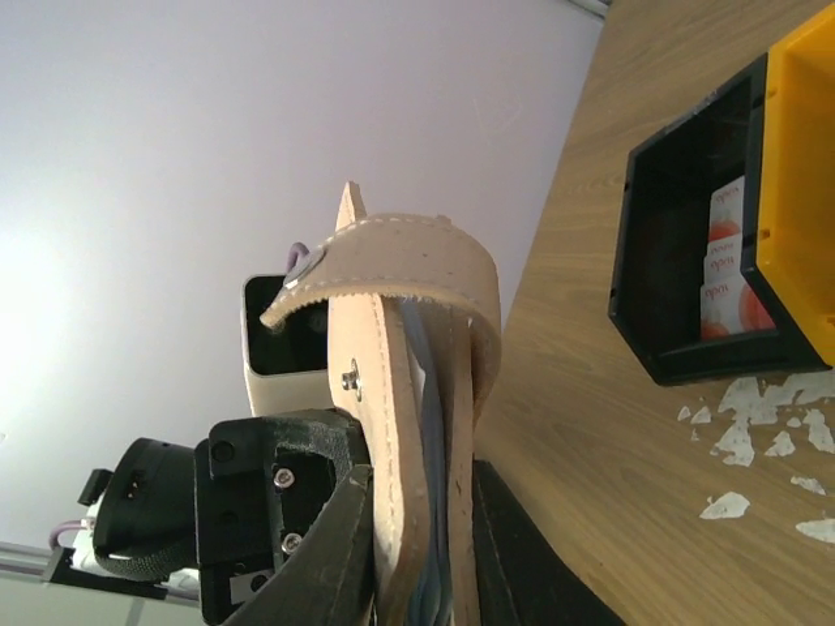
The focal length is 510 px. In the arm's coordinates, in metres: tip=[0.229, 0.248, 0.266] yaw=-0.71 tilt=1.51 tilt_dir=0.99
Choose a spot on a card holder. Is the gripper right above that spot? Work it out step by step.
Card holder: pixel (398, 431)
Spot straight below the gripper: right of the picture
Error right in the picture: about 0.018 m (measured in the arm's xy plane; from this camera angle, the point appears left of the landing spot)
Error up in the picture: about -0.006 m
Picture right, in the arm's axes = (cos(yaw), sin(yaw)) = (cos(-0.71), sin(-0.71)) = (0.758, -0.652)
Picture up, in the arm's axes = (-sin(yaw), cos(yaw)) = (0.652, 0.758)
Move = error right * picture right + error up * picture up = 0.018 * (0.758, -0.652) + (-0.006) * (0.652, 0.758) = (0.010, -0.016) m
New position = tip + move = (0.229, 0.248) + (0.010, -0.016) = (0.239, 0.232) m
Distance to move = sqrt(0.010^2 + (-0.016)^2) = 0.019 m
Lined up (within 0.02 m)? 0.019 < 0.02, so yes
